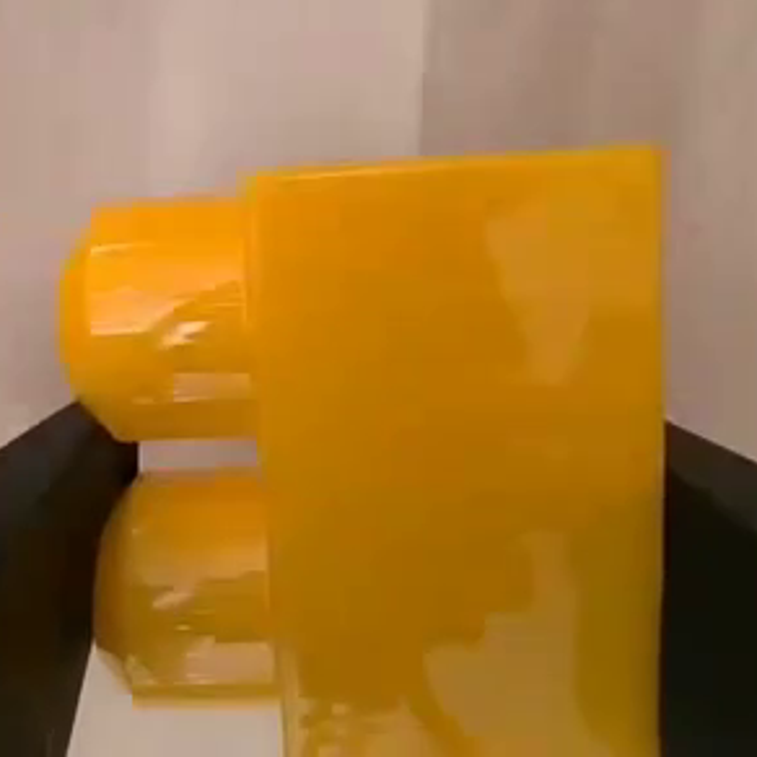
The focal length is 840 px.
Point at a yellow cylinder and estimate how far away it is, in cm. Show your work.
Location: (156, 346)
Edge pixels: (148, 204), (159, 437)
Size in the image = √((159 - 148)² + (437 - 204)²) = 233 px
True size ≈ 2.4 cm
Depth = focal length · true size / size in the image = 840 · 2.4 / 233 = 8.7 cm
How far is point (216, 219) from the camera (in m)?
0.083
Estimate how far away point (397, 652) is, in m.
0.078
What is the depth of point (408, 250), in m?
0.073
